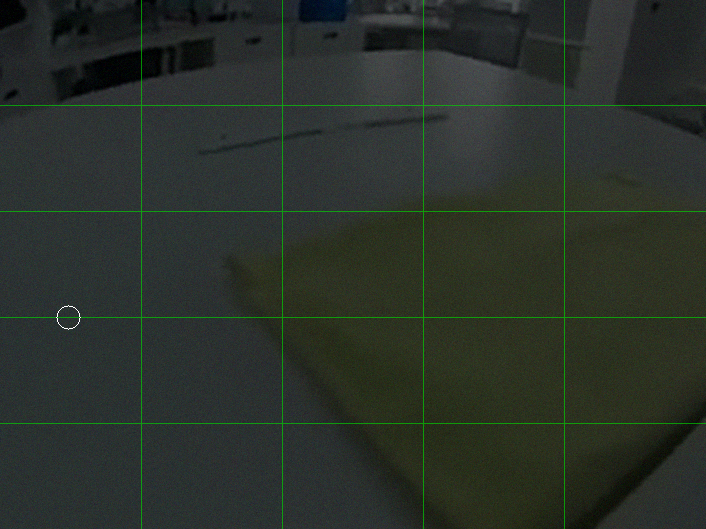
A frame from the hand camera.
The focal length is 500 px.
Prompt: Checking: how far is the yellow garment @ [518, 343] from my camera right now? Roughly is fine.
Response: Somewhere near 8 inches.

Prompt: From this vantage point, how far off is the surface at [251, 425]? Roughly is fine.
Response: Somewhere near 7 inches.

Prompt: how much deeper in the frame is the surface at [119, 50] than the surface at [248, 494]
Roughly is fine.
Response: 78 inches, approximately.

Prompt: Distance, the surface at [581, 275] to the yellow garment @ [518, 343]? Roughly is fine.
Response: I get 3 inches.

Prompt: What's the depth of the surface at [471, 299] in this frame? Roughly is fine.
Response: It's roughly 10 inches from the lens.

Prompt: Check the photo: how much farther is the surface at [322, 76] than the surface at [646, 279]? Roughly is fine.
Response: Just about 22 inches.

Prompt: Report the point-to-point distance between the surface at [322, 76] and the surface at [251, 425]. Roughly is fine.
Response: Around 29 inches, point to point.

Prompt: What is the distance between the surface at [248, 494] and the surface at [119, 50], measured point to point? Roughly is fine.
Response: 101 inches or so.

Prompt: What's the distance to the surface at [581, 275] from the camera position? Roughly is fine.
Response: 11 inches, roughly.

